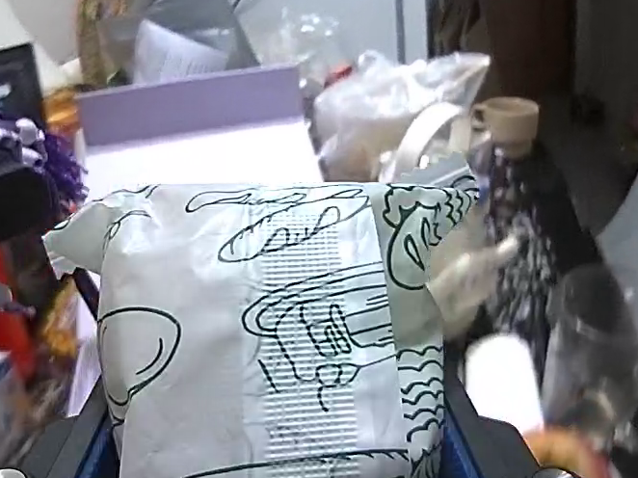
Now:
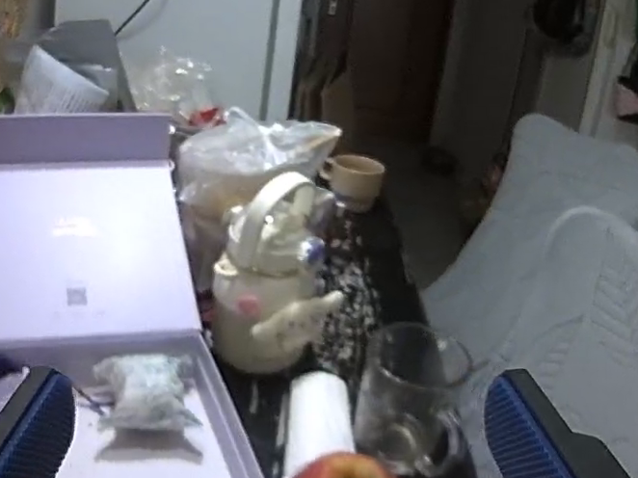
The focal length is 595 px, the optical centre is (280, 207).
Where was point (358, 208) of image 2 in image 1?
[516, 154]
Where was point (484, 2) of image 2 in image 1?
out of view
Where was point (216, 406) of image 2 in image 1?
hidden
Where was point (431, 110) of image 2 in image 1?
[570, 58]
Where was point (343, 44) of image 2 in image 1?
[472, 1]
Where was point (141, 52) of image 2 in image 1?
[263, 19]
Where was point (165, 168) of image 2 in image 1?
[300, 124]
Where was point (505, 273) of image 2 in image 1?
out of view
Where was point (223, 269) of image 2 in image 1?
hidden
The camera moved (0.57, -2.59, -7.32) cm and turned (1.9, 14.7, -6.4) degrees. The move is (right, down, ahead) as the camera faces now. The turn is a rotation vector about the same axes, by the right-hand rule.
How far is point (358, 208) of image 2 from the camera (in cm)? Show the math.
Same point in image 1: (516, 154)
Lens distortion: too large to triangulate
Depth by eye ≈ 98.2 cm
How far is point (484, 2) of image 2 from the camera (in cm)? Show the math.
Same point in image 1: out of view, so can't triangulate
Depth by eye ≈ 340.8 cm
